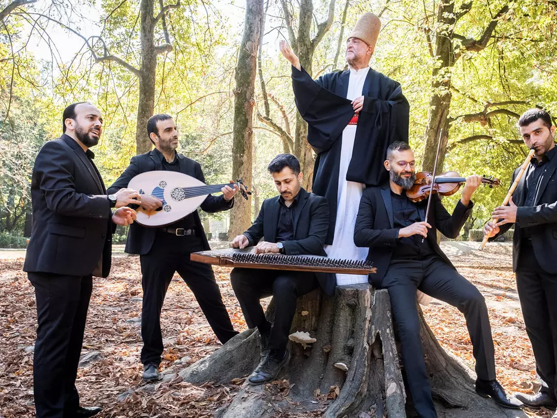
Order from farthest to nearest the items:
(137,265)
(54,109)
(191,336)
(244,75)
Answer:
(54,109) → (137,265) → (244,75) → (191,336)

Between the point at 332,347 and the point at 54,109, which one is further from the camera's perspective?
the point at 54,109

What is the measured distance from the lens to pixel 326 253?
4.29 metres

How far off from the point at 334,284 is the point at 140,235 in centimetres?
178

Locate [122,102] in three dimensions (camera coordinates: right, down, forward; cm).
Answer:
(-495, -339, 1760)

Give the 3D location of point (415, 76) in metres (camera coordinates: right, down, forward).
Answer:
(3.54, -3.44, 13.73)

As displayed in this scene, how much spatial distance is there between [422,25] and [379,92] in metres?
9.14

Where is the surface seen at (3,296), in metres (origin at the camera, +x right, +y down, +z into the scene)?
(-4.01, 1.28, 8.24)

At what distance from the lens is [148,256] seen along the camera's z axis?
4.66m

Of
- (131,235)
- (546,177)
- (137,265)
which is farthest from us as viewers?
(137,265)

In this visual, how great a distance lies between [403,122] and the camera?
4.48 metres

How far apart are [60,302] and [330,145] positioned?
7.74ft

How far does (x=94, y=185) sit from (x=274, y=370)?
6.26 feet

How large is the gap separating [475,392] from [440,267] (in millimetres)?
935

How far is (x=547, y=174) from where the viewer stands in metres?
3.85

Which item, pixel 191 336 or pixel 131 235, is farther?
pixel 191 336

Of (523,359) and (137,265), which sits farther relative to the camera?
(137,265)

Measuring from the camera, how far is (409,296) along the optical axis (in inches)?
147

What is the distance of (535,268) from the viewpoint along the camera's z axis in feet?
12.6

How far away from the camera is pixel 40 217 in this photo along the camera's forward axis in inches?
154

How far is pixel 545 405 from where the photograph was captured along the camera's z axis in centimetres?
390

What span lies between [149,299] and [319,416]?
1.85 meters

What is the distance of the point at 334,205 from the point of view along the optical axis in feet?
14.6
